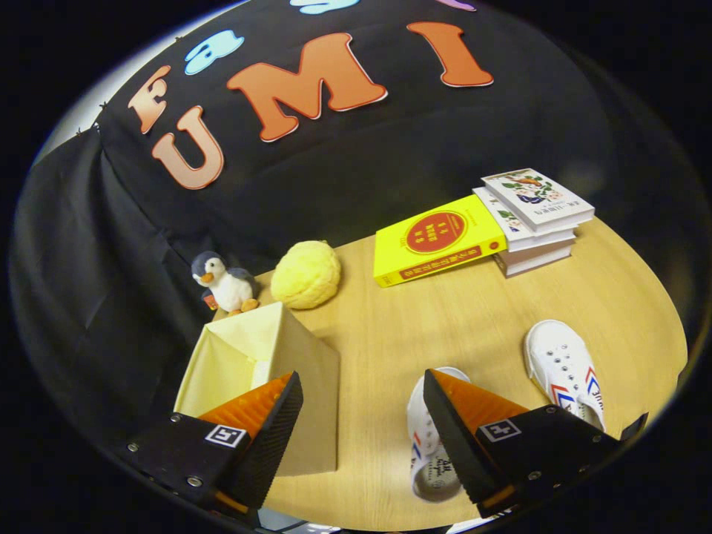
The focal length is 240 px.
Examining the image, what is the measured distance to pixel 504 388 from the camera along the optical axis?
0.242 meters

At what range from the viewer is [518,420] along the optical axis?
0.060m

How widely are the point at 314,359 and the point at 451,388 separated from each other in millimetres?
257

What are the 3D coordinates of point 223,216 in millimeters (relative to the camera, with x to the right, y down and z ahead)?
(-481, -213, 778)

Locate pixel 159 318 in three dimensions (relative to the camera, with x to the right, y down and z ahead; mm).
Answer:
(-912, 260, 831)

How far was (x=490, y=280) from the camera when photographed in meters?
0.394

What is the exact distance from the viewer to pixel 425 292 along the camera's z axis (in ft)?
1.441

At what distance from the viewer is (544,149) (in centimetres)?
46.4

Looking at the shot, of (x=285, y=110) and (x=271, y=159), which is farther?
(x=271, y=159)

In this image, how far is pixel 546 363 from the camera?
0.208 metres

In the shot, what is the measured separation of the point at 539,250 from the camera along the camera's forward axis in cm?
34.6

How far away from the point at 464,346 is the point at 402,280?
198mm

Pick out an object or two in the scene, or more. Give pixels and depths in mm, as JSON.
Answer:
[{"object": "wooden counter", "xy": [470, 312], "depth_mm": 364}]

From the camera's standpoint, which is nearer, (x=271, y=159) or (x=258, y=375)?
(x=258, y=375)

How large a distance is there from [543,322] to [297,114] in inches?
28.61

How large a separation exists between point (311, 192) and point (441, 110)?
45.4 cm

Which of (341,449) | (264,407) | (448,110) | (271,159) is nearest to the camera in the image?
(264,407)

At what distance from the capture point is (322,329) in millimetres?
472
